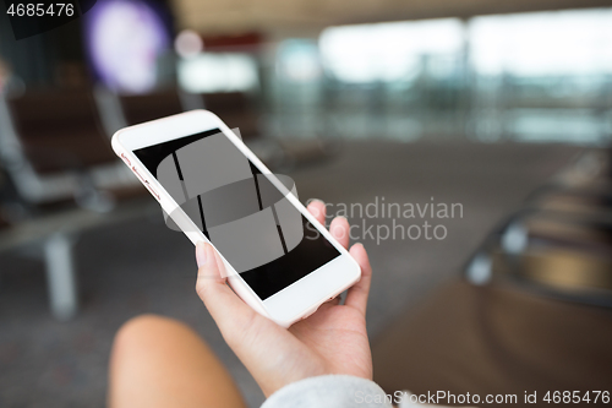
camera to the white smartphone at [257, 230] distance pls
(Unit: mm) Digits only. 395
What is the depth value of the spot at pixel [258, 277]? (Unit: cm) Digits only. 40.0
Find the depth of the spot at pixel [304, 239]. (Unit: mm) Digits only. 436
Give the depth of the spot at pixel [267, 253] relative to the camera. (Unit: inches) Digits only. 16.0
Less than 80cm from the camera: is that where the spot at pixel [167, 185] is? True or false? True.
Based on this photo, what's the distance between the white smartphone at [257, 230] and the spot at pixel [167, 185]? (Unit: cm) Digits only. 5.3
